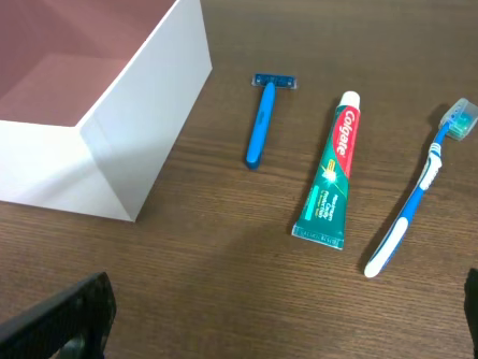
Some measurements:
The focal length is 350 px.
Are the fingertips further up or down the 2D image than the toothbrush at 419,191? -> The fingertips are further down in the 2D image.
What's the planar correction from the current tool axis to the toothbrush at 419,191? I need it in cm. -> To line the gripper up with the toothbrush at 419,191 in its own frame, it should move 10 centimetres right and 5 centimetres down.
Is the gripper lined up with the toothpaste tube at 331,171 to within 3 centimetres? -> no
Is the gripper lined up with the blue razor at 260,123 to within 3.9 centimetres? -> yes
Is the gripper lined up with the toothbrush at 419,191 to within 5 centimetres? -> no
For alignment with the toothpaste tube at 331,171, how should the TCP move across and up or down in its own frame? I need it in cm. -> The gripper should go 4 centimetres right and 4 centimetres down.
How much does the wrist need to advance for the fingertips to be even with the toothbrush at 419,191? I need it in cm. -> About 15 centimetres.
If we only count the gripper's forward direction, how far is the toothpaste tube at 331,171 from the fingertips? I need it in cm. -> That'd be 16 centimetres.
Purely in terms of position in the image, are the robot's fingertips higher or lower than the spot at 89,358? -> In the image, the robot's fingertips appear higher than the spot at 89,358.
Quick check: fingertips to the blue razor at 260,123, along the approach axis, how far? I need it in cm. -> 21 centimetres more.
